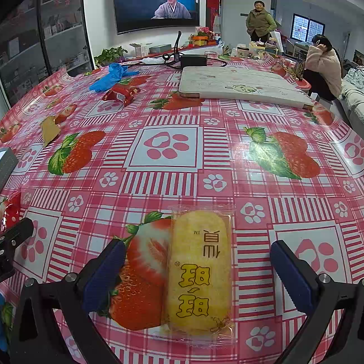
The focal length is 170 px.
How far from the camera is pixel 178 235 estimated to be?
4.11 inches

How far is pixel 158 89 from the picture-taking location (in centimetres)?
28.4

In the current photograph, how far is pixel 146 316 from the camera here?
83 millimetres

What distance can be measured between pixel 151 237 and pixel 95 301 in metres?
0.064

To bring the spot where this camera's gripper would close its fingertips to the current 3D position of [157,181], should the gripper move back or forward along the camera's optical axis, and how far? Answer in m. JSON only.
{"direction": "forward", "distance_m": 0.022}

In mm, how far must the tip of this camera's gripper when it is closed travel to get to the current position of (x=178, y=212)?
25

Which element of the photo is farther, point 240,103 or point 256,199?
point 240,103

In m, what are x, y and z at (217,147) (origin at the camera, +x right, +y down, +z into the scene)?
(0.035, -0.035, 0.170)

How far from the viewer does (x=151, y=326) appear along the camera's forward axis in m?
0.078

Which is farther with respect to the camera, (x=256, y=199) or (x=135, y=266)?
(x=256, y=199)

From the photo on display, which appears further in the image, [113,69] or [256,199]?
[113,69]

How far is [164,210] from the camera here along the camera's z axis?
0.131 metres

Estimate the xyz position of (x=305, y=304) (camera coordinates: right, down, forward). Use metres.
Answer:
(0.053, 0.054, 0.047)

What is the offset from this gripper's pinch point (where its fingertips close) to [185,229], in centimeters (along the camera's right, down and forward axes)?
(-1.0, -1.3, -2.1)

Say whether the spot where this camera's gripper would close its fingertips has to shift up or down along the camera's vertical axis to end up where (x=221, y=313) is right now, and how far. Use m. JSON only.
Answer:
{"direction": "down", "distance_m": 0.027}

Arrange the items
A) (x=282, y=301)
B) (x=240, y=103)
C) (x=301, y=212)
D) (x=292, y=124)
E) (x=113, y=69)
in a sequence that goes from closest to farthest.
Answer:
(x=282, y=301) < (x=301, y=212) < (x=292, y=124) < (x=240, y=103) < (x=113, y=69)

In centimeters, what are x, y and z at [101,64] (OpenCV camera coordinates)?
(-96.7, -137.8, 152.7)

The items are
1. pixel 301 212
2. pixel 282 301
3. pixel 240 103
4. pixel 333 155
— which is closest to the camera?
pixel 282 301

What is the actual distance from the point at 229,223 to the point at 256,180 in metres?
0.049

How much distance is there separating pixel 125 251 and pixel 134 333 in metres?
0.058

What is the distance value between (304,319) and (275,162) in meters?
0.144

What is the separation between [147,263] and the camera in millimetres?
106

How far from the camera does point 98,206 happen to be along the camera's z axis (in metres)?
0.136

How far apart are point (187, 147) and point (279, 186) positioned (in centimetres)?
9.7

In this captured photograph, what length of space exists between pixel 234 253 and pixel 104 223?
3.99 inches

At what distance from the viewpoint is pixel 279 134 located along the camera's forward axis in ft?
0.602

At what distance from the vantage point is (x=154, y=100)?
0.253 m
